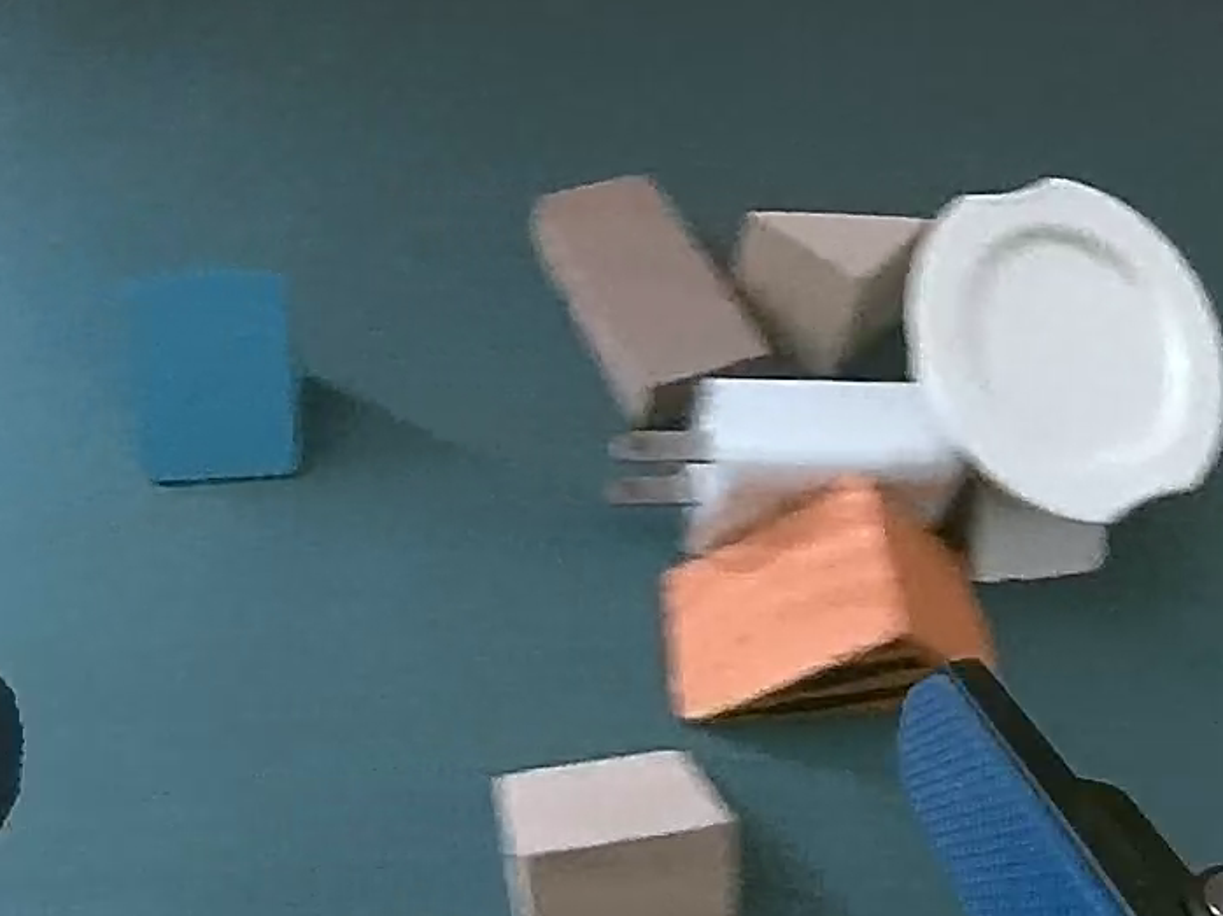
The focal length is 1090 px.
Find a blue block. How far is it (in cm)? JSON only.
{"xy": [212, 373], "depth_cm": 19.2}
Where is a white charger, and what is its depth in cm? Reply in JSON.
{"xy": [813, 435], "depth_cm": 16.4}
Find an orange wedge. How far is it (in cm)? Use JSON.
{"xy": [813, 606], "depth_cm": 15.2}
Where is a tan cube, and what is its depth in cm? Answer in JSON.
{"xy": [615, 873], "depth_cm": 12.8}
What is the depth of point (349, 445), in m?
0.20
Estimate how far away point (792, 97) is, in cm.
28.4
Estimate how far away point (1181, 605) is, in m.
0.17
